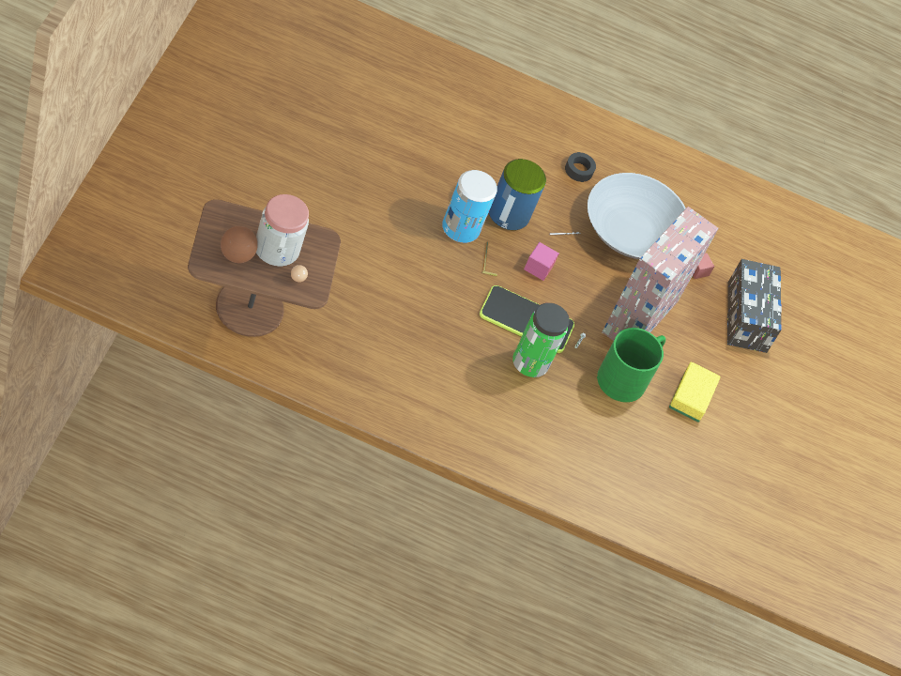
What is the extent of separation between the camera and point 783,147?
5.310m

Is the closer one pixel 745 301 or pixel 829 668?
pixel 745 301

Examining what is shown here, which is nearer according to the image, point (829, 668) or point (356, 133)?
point (356, 133)

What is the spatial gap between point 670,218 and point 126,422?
128.3 centimetres

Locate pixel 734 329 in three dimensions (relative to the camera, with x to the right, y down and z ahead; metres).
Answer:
(0.476, -0.015, 3.665)

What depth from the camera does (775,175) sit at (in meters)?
5.253

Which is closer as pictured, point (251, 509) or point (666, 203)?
point (666, 203)

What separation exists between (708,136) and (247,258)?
219.0 cm

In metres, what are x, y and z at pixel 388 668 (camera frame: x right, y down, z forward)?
(-0.122, 0.644, 4.266)

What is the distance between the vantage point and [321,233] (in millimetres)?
3421

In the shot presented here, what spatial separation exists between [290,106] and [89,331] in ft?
2.419

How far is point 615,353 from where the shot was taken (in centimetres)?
350.5

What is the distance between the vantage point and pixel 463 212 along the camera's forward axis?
11.848 feet

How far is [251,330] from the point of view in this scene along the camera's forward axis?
136.46 inches

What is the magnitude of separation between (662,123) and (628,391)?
72.19 inches

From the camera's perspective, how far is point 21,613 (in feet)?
13.609

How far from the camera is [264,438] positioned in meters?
4.494
